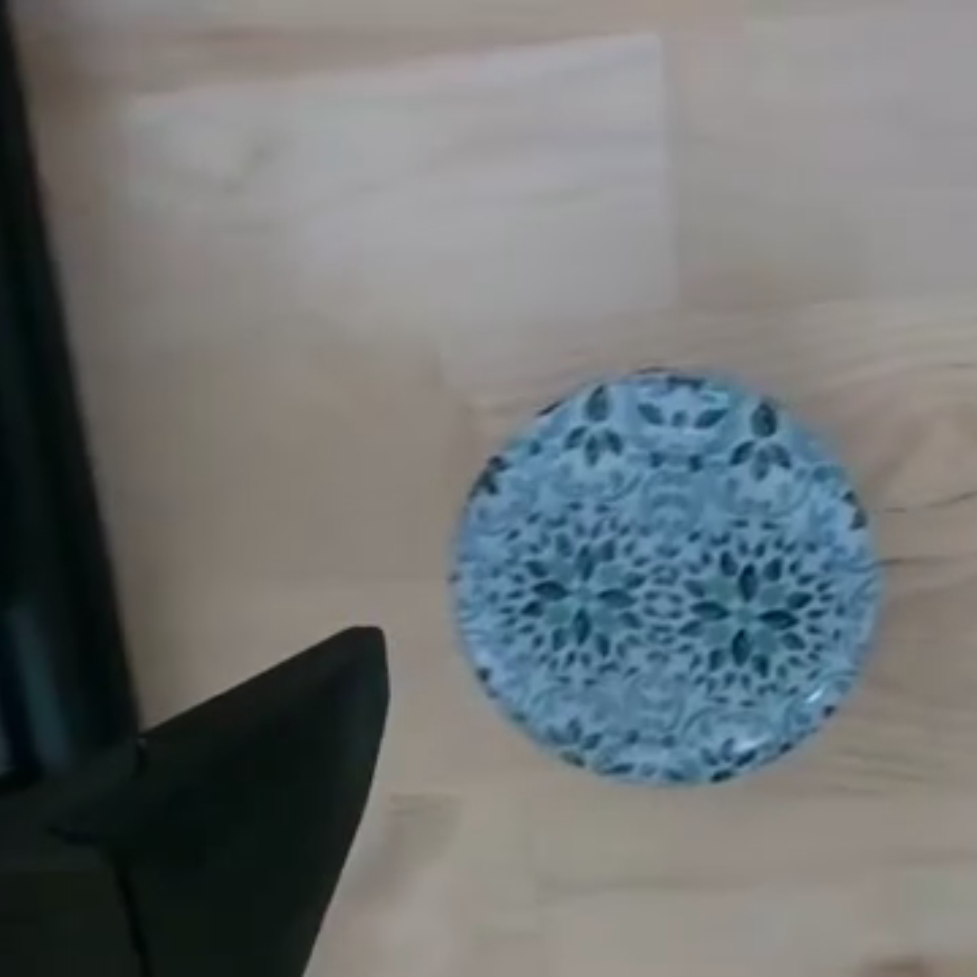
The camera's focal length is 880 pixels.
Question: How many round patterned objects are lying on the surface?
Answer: There is one round patterned object.

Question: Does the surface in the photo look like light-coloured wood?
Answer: Yes, the surface looks like pale wood.

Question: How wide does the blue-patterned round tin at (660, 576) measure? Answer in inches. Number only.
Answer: 2.4

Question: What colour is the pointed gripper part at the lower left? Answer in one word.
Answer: Black

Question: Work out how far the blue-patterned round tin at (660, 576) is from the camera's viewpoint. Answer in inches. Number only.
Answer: 5.0

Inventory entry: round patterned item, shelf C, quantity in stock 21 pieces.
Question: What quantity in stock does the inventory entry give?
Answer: 21 pieces

